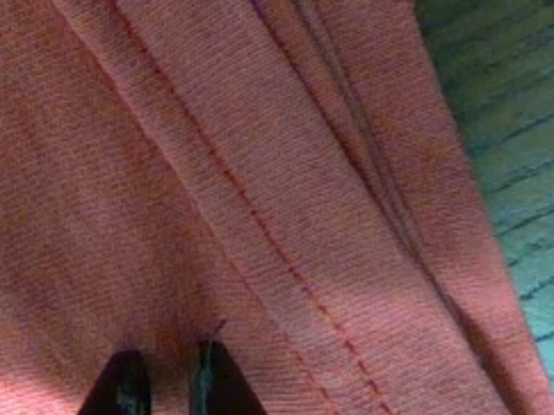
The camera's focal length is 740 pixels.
Q1. Is the stitched hem seen at (311, 185) less than 70 millimetres from the camera?
A1. nope

Q2. distance from camera to the point at (279, 7)?
A2. ~80 millimetres

Q3. Please estimate how far the stitched hem seen at (311, 185) lies from the point at (46, 67).
A3. ~33 millimetres

Q4. Please tell me the depth of the point at (422, 210) as seen from the camera.
A4. ~91 millimetres

